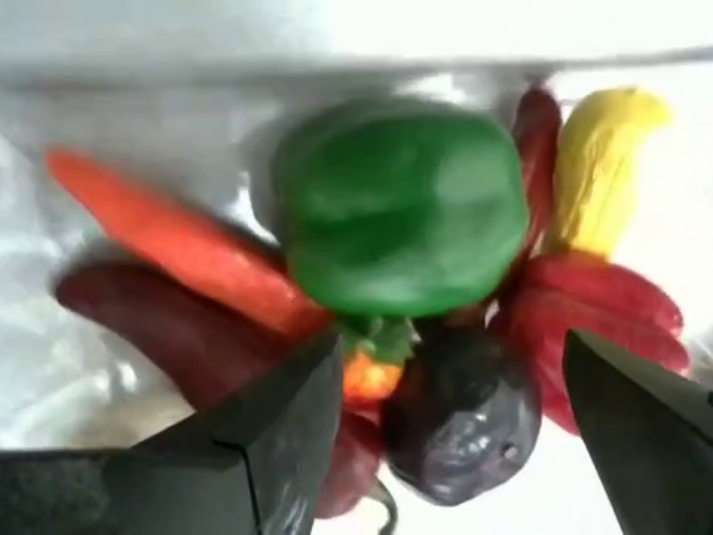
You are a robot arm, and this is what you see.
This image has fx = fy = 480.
1. Depth reading at the carrot @ (164, 237)? Round it.
I'd say 17 centimetres.
2. What's the z-distance of the green pepper @ (403, 208) from the camera? Round it.
About 15 centimetres.
3. What is the depth value of the spot at pixel (685, 503)? Round it.
6 centimetres, roughly.
4. What's the depth of the spot at pixel (124, 425) in this frame? Round it.
21 centimetres.
